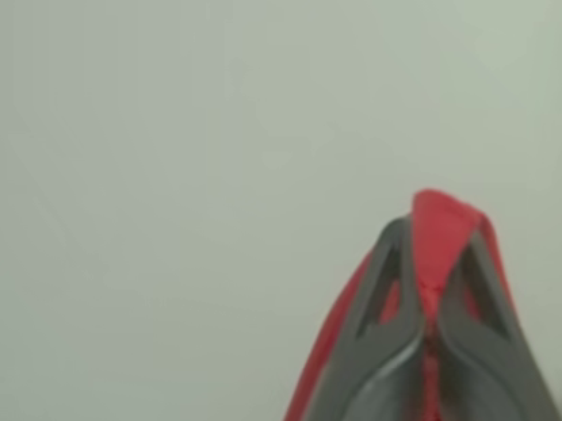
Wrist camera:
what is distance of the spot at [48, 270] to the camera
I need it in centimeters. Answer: 50.6 cm.
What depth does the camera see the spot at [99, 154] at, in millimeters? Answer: Close to 520 mm.
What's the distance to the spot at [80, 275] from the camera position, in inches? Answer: 20.4 in from the camera.
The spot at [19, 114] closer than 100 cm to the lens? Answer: Yep
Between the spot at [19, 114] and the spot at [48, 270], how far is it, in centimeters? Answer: About 10.8 cm, straight-line.
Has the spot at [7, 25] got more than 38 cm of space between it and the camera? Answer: Yep
